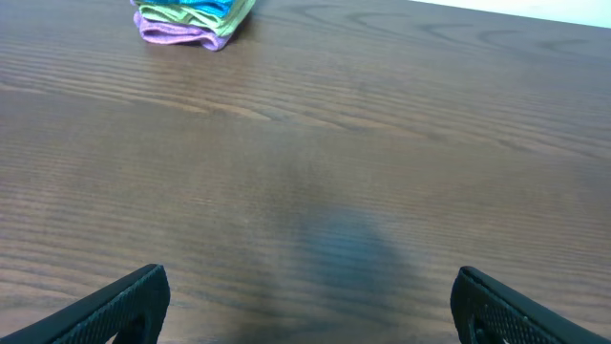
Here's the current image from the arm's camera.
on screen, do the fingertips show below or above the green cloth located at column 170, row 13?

below

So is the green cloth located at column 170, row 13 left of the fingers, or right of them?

left

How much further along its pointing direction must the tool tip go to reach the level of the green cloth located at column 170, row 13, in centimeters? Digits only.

31.2

